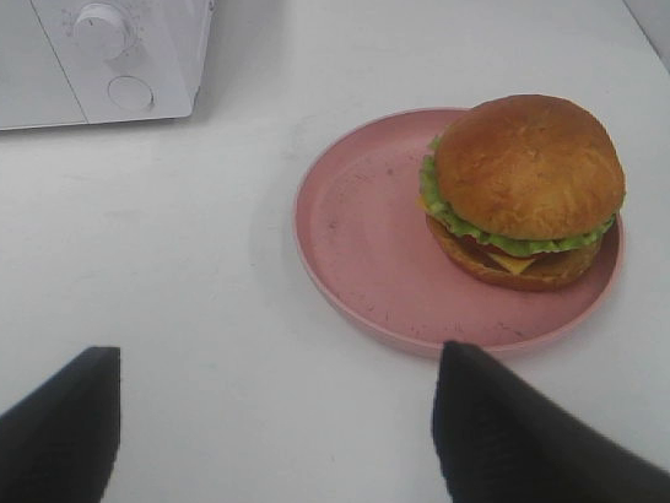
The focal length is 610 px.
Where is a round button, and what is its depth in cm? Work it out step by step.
Pixel: (131, 93)
Edge pixels: (108, 93), (152, 93)
Size in pixels = 152 - 108 = 44 px
Real size: about 3.6 cm
Depth = focal length * real size / size in pixels = 610 * 3.6 / 44 = 49.9 cm
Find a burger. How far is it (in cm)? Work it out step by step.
Pixel: (520, 179)
Edge pixels: (475, 277), (564, 99)
Size in pixels = sqrt((564 - 475)^2 + (277 - 99)^2) = 199 px
Real size: about 11.5 cm
Depth = focal length * real size / size in pixels = 610 * 11.5 / 199 = 35.3 cm
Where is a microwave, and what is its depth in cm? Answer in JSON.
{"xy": [0, 43], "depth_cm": 46.9}
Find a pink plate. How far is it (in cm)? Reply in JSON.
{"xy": [371, 255], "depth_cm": 42.0}
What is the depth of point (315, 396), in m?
0.37
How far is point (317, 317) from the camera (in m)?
0.40
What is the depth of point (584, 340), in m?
0.37
